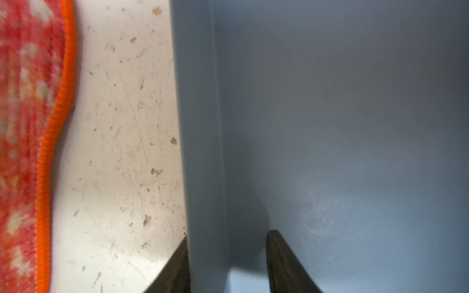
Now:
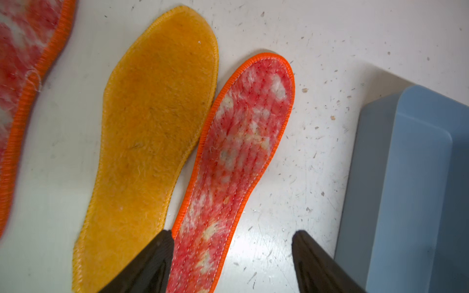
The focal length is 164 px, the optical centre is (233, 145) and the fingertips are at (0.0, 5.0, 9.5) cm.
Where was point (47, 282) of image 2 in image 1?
out of view
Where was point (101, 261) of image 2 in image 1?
out of view
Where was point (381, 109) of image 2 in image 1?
out of view
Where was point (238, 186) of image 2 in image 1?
[28, 160]
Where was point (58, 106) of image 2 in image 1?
out of view
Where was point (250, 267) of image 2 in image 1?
[90, 266]
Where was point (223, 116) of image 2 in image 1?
out of view
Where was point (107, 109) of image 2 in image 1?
out of view
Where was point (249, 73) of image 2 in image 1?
out of view
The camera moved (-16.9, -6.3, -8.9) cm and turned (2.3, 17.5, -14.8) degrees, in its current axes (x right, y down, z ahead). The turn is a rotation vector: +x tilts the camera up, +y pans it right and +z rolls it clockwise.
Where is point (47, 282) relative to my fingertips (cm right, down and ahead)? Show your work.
Same point in image 1: out of view, so can't triangulate
Depth ≈ 12.8 cm
Right of the camera ≈ -14.6 cm
Down from the camera ≈ 10.1 cm
From the fingertips = (right, down, depth) - fingertips = (-14.6, 10.1, 12.8) - (0.0, 5.0, 9.5) = (-14.6, 5.1, 3.3) cm
If I closed now, would that point be between the fingertips? no
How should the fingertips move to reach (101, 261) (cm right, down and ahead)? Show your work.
Same point in image 1: out of view, so can't triangulate
Depth ≈ 12.9 cm
Right of the camera ≈ -10.5 cm
Down from the camera ≈ 8.6 cm
From the fingertips = (right, down, depth) - fingertips = (-10.5, 8.6, 12.9) - (0.0, 5.0, 9.5) = (-10.5, 3.6, 3.4) cm
If I closed now, would that point be between the fingertips? no
